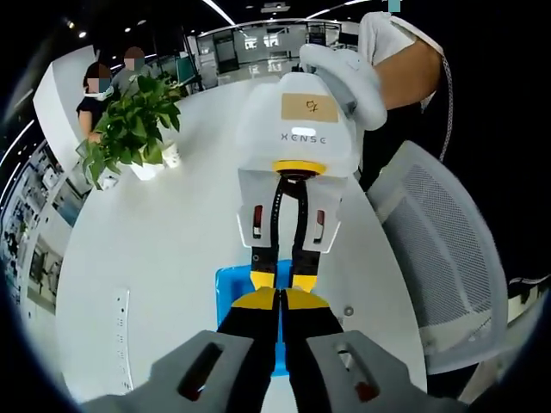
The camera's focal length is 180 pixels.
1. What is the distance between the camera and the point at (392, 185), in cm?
Roughly 33 cm.
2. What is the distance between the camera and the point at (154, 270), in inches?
Roughly 12 in.
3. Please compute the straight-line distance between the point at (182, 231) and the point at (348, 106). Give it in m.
Roughly 0.40 m.
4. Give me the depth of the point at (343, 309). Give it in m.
Roughly 0.24 m.
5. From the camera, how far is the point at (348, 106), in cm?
Roughly 8 cm.
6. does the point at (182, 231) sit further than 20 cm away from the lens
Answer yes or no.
Yes.
